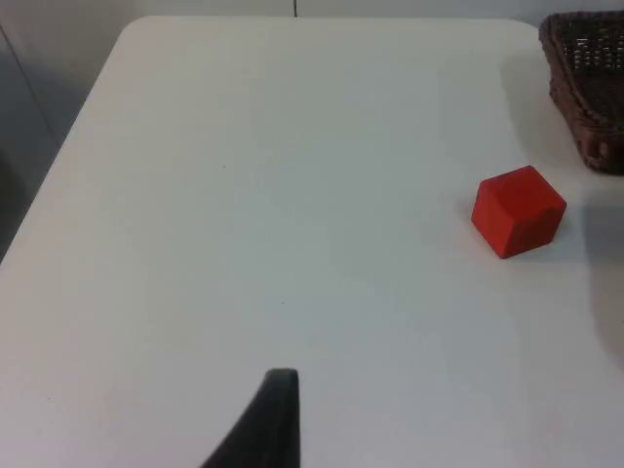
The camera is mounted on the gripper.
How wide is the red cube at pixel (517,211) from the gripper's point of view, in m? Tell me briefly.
Width-wise, the red cube at pixel (517,211) comes in at 0.073 m.
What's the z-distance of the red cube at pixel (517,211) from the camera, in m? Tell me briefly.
The red cube at pixel (517,211) appears at a camera distance of 0.465 m.
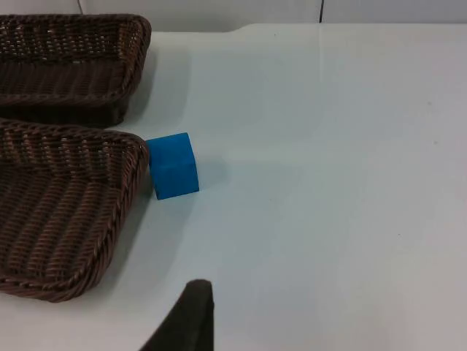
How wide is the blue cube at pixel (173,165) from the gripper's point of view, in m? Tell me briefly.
Width-wise, the blue cube at pixel (173,165) comes in at 0.048 m.
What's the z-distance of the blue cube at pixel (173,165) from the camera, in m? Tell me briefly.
The blue cube at pixel (173,165) appears at a camera distance of 0.470 m.
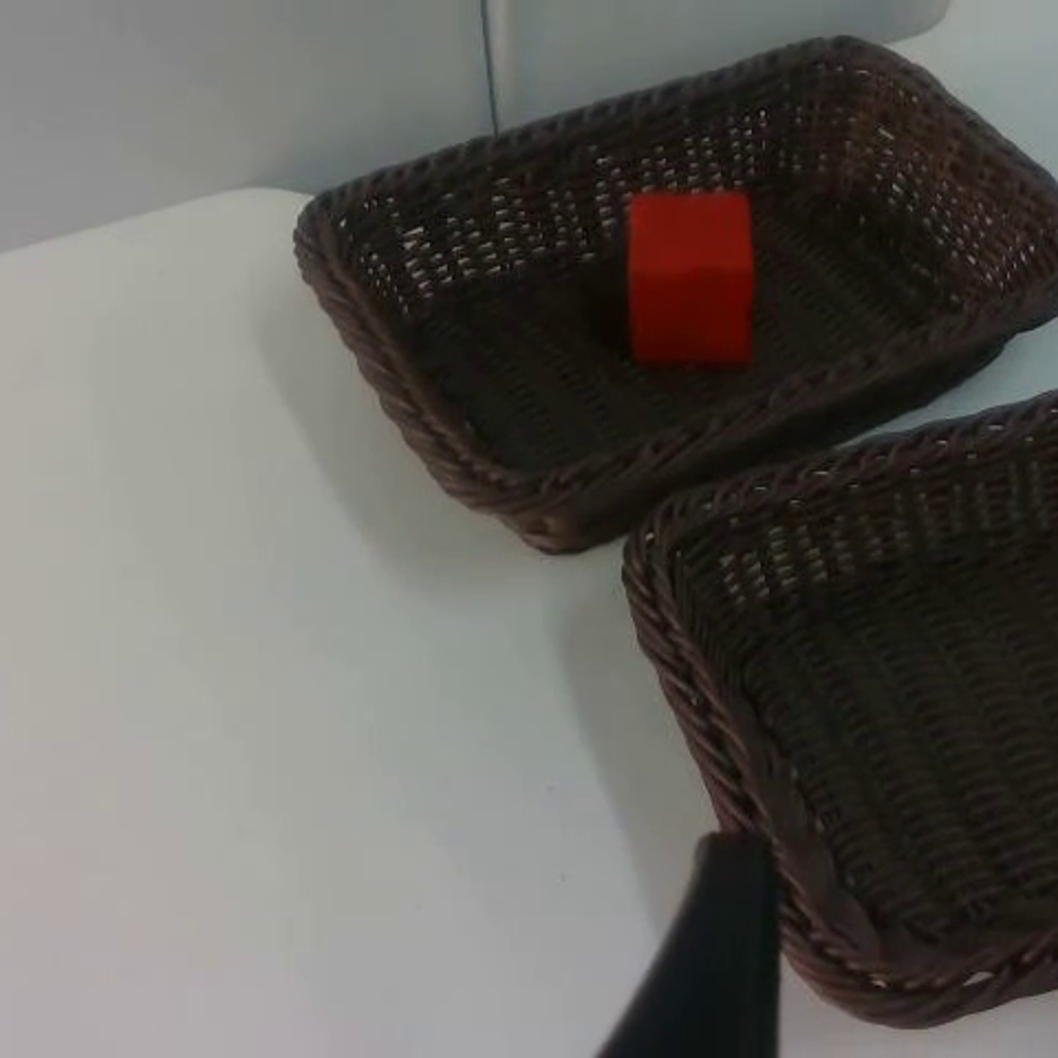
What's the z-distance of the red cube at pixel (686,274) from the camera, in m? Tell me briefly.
The red cube at pixel (686,274) appears at a camera distance of 0.525 m.
